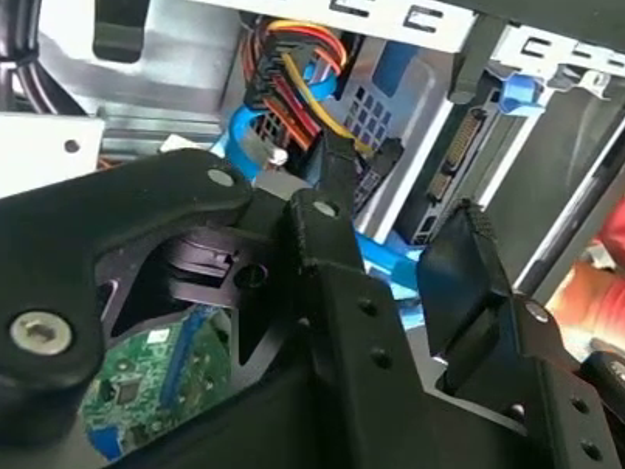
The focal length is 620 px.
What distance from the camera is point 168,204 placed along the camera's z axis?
0.315 ft

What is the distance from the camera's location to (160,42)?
0.999 ft

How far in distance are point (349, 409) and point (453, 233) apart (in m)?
0.084

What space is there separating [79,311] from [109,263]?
0.044ft

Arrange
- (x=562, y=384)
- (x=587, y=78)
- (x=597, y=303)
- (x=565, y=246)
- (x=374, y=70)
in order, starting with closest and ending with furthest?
(x=562, y=384), (x=587, y=78), (x=374, y=70), (x=565, y=246), (x=597, y=303)

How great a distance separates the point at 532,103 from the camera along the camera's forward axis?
204 millimetres

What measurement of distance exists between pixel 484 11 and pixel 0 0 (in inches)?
4.32

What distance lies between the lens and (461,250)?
0.461 feet

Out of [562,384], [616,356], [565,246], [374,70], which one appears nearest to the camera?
[562,384]

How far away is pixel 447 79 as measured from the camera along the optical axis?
0.670ft

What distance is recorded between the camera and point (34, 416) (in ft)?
0.210

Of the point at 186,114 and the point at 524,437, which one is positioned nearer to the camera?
the point at 524,437

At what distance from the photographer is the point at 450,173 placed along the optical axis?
0.728 ft

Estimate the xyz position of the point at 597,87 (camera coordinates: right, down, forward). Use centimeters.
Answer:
(10.7, -5.5, 22.3)

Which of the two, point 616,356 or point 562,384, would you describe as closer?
point 562,384

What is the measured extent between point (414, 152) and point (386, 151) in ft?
0.038

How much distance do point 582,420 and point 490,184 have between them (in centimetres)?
16.0

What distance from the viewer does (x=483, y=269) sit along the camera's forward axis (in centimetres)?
12.9

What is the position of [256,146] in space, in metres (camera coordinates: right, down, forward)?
(-0.024, -0.039, 0.274)

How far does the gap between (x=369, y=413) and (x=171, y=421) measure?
416mm

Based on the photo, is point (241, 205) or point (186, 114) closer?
point (241, 205)

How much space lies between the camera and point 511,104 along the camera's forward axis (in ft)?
0.658

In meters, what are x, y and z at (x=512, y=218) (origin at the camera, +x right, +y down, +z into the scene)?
(0.097, -0.008, 0.293)
